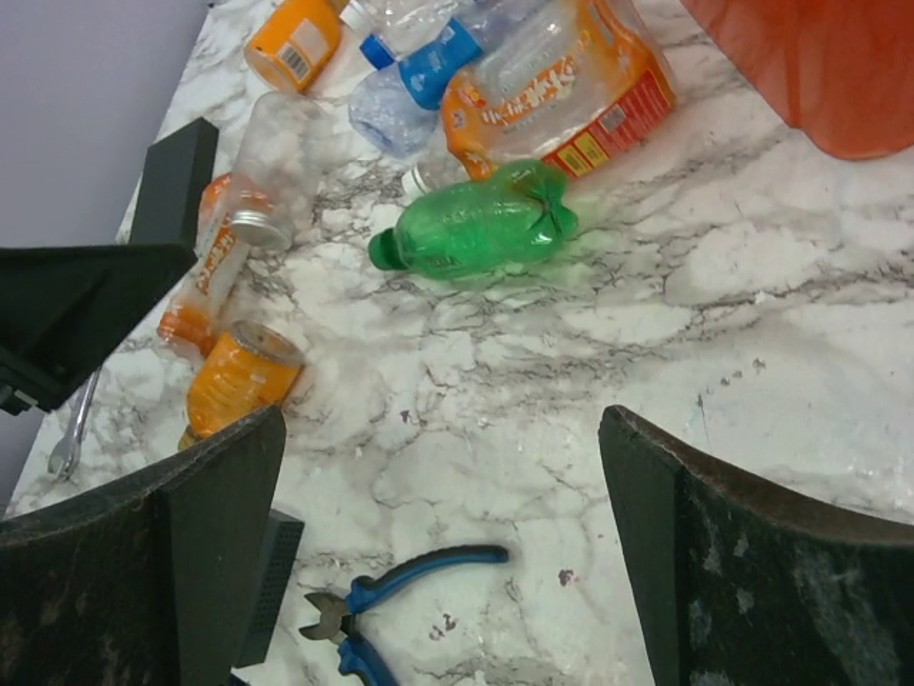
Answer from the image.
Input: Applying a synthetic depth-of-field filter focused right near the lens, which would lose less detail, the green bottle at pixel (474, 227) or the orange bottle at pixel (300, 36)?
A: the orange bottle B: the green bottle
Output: B
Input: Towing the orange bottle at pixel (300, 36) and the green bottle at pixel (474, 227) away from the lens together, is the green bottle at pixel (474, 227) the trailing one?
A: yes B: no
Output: A
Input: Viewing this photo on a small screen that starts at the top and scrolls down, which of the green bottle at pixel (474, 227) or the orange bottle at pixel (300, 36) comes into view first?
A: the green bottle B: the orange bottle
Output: B
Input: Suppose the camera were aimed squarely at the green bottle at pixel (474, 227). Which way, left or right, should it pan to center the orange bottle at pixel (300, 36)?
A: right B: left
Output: B
